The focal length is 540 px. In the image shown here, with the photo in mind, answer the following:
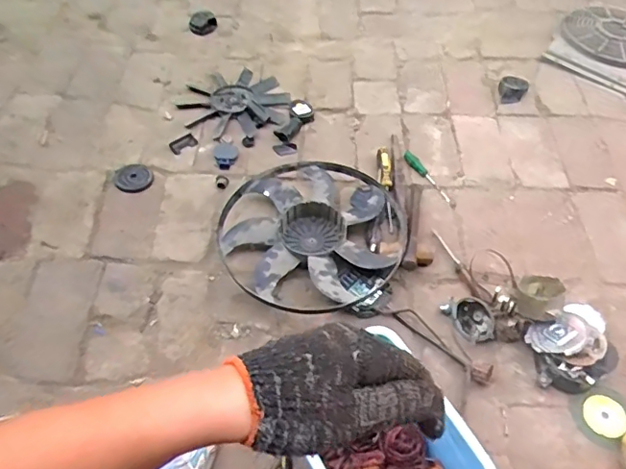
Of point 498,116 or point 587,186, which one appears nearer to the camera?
point 587,186

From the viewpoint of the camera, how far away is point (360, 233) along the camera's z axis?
108.0cm

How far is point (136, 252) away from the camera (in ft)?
3.466

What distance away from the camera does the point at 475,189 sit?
1.189 meters

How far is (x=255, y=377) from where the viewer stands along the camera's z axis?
30.1cm

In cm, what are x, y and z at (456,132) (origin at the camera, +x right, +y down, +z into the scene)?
(34.2, -24.3, 128.8)

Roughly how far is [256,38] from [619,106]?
0.967 metres

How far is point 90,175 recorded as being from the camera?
1.195m

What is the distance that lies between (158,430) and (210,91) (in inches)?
44.97

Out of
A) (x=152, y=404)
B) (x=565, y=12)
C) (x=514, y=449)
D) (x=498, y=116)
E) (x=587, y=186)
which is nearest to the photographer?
(x=152, y=404)

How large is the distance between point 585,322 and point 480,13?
3.532 ft

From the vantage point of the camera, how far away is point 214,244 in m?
1.073

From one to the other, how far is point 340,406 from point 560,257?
3.051 ft

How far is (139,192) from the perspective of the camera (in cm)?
116.0

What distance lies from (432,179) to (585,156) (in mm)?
378

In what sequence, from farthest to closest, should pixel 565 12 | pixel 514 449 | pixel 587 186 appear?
pixel 565 12 > pixel 587 186 > pixel 514 449

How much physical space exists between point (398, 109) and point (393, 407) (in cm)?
112.6

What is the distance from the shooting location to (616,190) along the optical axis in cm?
119.7

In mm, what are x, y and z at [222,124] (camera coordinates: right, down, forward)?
(-212, -257, 1265)

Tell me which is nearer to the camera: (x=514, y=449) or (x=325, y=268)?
(x=514, y=449)

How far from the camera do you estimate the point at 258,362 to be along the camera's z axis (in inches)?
12.33

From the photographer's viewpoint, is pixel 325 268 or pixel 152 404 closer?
pixel 152 404

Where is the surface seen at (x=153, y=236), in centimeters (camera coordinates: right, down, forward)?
(-31.6, 0.5, 106.9)
